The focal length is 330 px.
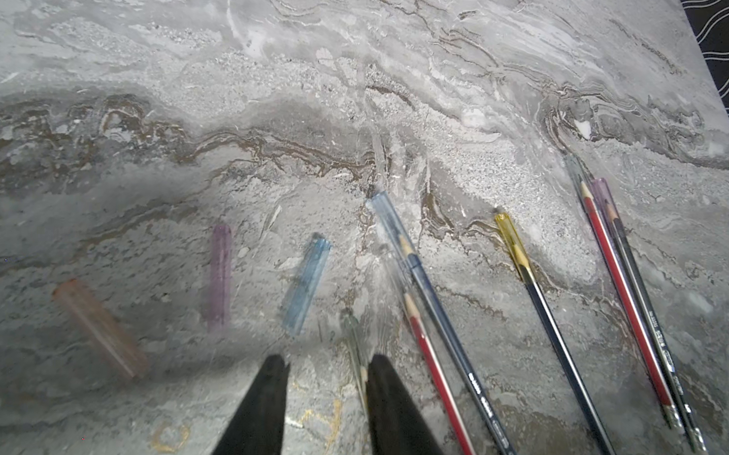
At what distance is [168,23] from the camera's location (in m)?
0.16

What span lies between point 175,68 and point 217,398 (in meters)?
0.16

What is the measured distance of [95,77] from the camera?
144 millimetres

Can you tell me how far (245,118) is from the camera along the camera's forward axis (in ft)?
0.58

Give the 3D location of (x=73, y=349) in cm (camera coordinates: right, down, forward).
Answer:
(-12.0, 4.7, 12.9)

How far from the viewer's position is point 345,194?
19.6 cm

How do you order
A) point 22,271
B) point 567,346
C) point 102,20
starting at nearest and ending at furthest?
1. point 22,271
2. point 102,20
3. point 567,346

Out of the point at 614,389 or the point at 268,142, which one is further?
the point at 614,389

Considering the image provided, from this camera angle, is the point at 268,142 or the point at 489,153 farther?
the point at 489,153

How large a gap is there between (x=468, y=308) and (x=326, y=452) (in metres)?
0.11

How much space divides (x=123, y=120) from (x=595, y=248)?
13.33 inches

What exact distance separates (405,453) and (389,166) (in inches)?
6.52

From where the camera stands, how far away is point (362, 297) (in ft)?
0.62

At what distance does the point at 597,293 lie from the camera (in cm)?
27.9

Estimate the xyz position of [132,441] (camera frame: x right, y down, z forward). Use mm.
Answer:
(-95, 81, 134)

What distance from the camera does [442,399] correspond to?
202mm

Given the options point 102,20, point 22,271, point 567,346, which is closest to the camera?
point 22,271

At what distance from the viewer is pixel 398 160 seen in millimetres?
218

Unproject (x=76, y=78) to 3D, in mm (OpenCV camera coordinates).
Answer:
(-141, -68, 140)

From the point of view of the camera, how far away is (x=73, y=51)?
0.14m

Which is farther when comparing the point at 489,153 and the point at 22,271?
the point at 489,153

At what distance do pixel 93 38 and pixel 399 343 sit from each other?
22.2 centimetres

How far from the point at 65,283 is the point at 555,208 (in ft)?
1.03
